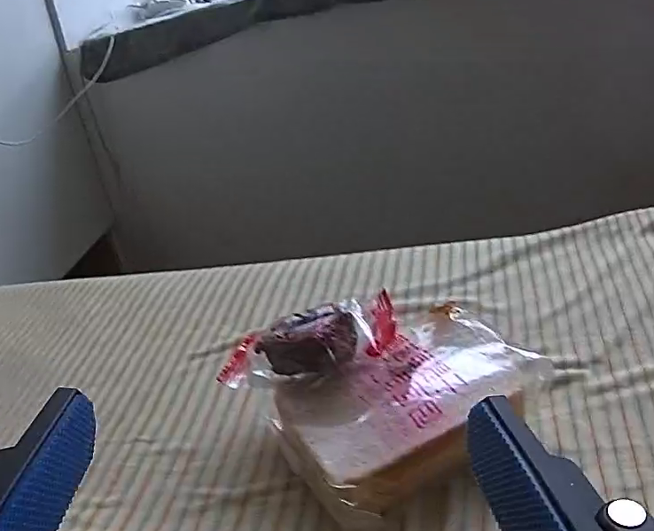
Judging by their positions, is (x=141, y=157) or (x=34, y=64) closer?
(x=34, y=64)

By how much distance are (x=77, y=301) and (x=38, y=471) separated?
0.377m

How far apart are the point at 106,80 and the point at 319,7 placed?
362 mm

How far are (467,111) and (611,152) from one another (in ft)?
0.778

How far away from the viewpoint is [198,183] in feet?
2.814

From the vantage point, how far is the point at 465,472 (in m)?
0.229

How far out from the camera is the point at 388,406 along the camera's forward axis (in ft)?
0.746

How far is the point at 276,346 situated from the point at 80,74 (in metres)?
0.736

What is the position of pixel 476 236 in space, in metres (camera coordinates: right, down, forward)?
(0.232, -0.044, 0.825)

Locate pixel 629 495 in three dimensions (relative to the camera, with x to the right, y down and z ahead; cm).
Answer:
(13.2, 9.9, 19.4)

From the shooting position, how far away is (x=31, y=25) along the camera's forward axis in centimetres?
69.6

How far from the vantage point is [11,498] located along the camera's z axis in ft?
0.227

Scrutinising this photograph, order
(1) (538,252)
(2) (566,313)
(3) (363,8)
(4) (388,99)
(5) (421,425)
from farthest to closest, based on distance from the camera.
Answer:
(4) (388,99) > (3) (363,8) > (1) (538,252) > (2) (566,313) > (5) (421,425)

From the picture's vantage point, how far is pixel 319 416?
236 mm

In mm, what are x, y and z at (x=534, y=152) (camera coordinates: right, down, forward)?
(306, -163, 747)

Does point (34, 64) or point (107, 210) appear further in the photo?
point (107, 210)

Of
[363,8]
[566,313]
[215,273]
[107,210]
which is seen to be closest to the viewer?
[566,313]

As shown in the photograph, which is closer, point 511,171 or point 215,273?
point 215,273

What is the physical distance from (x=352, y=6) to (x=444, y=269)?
47.2 centimetres

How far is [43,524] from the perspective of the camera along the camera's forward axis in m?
0.077

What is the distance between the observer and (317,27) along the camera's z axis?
2.310 feet

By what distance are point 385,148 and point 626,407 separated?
0.596m

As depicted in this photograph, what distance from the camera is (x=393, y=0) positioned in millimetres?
671
